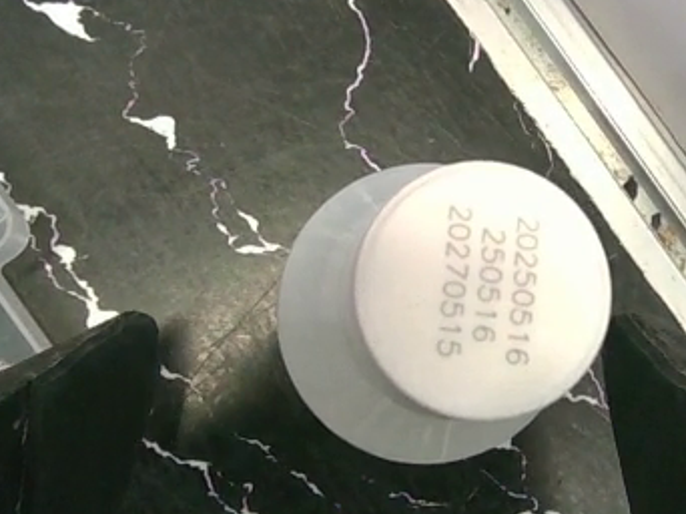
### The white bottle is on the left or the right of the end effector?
Right.

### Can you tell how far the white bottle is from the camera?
8.4 centimeters.

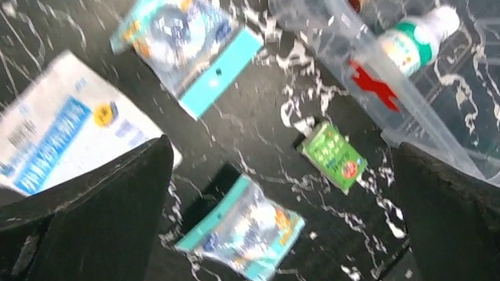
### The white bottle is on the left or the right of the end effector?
Right.

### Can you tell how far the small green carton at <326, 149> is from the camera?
34.5 centimeters.

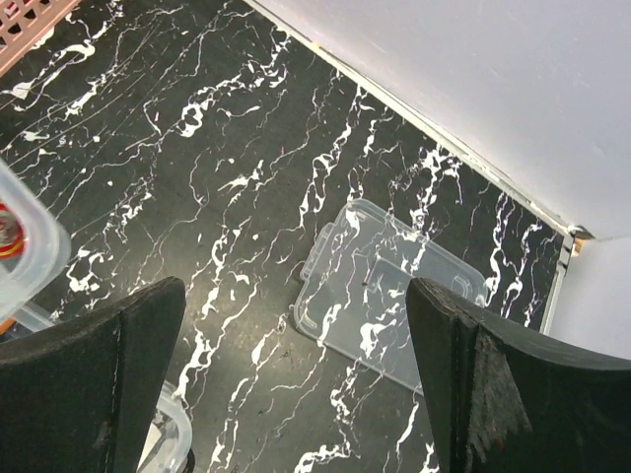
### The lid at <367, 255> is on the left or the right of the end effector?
Right.

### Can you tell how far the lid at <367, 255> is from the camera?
47.1 centimeters.

